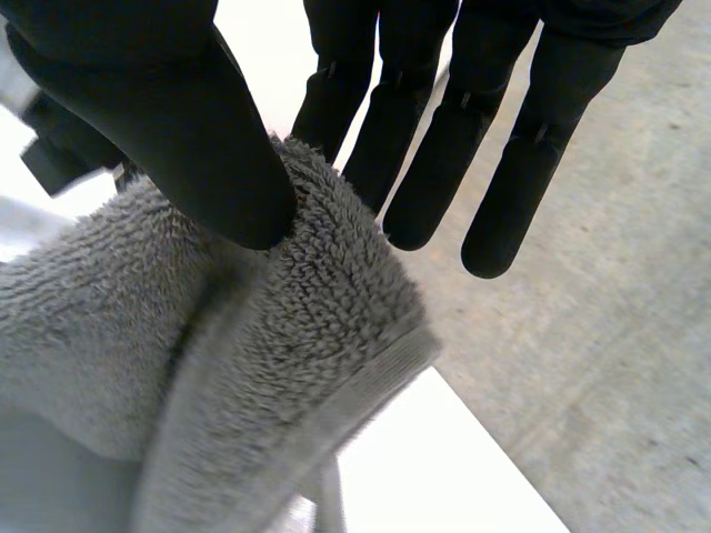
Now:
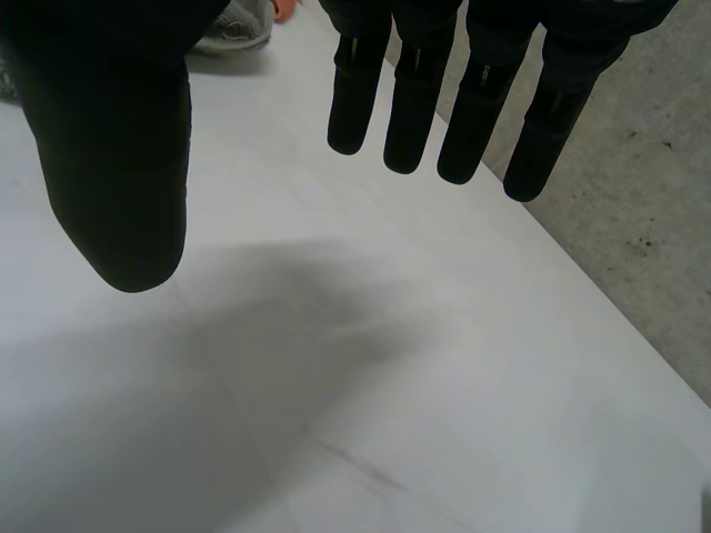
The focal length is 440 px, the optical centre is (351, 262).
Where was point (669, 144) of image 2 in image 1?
[694, 462]
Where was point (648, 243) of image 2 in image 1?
out of view
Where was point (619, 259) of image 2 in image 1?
out of view
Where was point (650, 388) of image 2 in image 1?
out of view
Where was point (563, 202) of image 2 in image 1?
[591, 507]
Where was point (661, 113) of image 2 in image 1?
[677, 426]
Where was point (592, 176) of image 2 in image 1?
[617, 482]
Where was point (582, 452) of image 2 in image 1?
out of view
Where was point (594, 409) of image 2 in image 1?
out of view
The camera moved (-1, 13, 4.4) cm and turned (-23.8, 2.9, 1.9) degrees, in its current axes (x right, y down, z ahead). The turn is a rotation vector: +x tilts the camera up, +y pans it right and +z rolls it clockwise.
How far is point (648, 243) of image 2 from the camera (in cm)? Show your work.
Match in image 1: out of view, so can't triangulate
Depth ~ 52.5 cm
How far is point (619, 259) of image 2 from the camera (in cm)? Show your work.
Match in image 1: out of view, so can't triangulate
Depth ~ 54.6 cm
